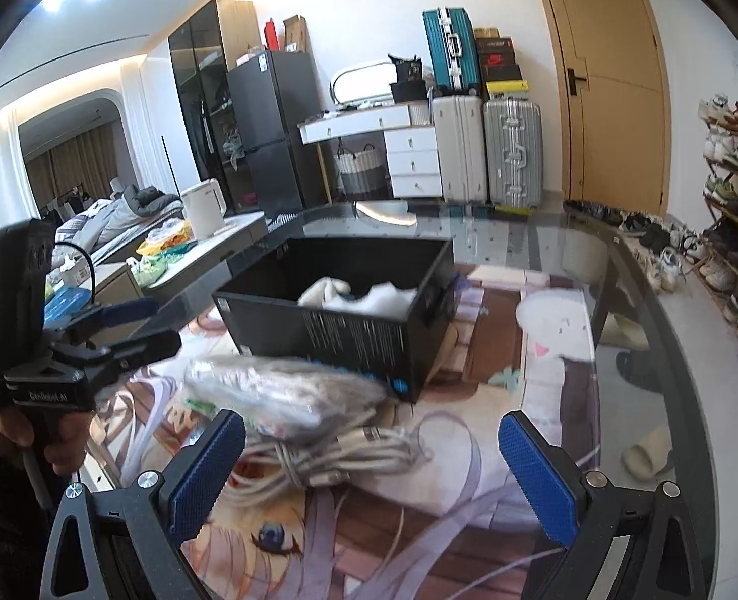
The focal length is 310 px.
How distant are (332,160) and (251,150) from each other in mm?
724

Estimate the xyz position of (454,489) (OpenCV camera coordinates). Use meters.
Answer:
(0.052, 0.111, 0.154)

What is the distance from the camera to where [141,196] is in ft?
5.417

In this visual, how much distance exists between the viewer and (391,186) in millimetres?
2323

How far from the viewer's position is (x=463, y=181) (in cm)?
193.5

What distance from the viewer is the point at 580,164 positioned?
183.0 centimetres

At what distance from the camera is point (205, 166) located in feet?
8.975

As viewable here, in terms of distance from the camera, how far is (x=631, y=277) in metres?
0.318

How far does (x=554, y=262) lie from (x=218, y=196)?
4.378ft

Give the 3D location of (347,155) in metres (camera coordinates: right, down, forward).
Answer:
(-0.166, -1.102, 2.166)

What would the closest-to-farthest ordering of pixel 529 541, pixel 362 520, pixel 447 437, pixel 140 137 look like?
pixel 529 541 → pixel 362 520 → pixel 447 437 → pixel 140 137

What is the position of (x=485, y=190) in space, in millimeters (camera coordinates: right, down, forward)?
(787, -760, 1929)

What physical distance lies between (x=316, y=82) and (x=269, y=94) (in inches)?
17.86

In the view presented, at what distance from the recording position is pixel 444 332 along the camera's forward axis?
0.272 m

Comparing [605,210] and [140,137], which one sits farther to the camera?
[140,137]

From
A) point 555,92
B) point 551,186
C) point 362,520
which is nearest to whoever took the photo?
point 362,520

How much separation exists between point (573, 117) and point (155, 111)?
13.843 ft

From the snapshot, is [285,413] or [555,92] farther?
[555,92]

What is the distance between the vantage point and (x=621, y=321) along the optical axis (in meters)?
0.247

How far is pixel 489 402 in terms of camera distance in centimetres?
20.5

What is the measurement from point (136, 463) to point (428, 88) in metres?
2.574

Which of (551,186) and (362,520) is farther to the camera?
(551,186)

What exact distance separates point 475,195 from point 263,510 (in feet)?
7.083
